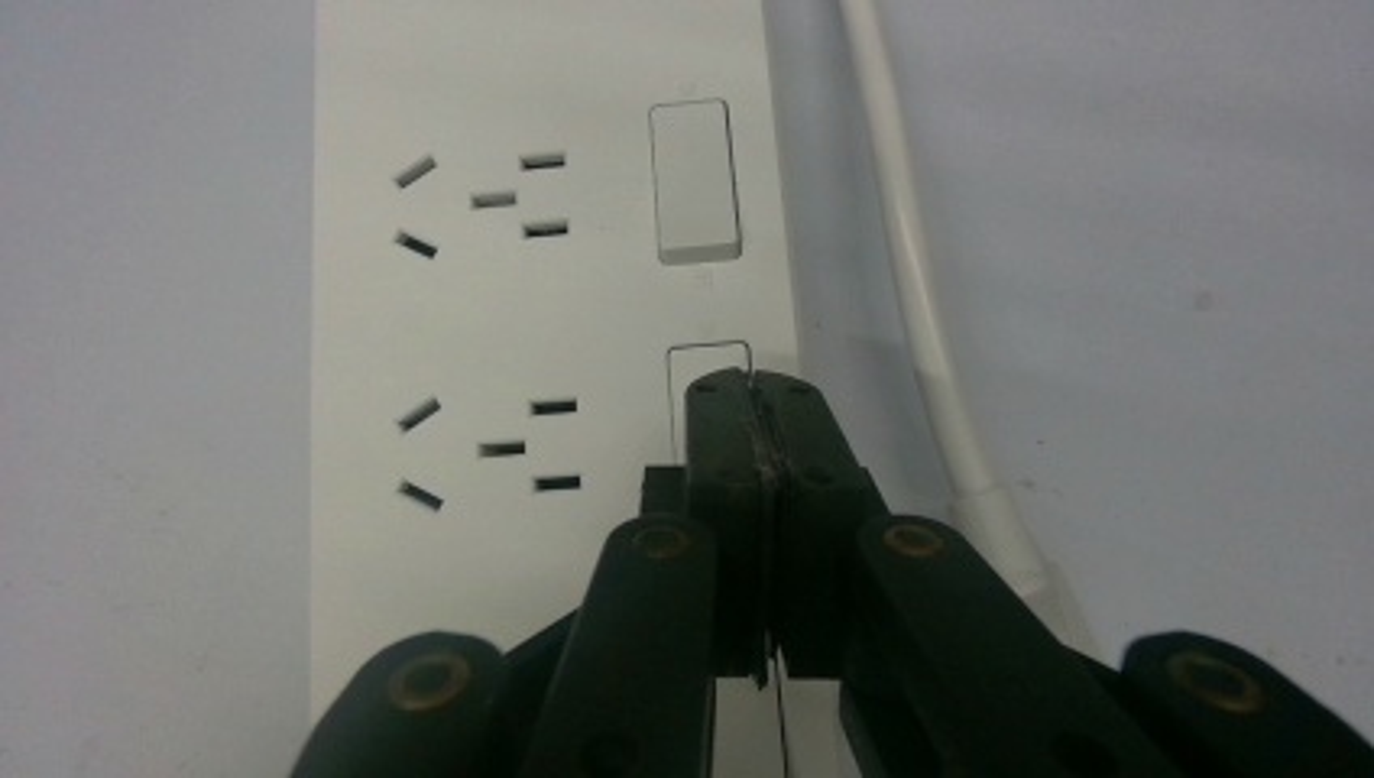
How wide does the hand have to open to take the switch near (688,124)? 1.3 centimeters wide.
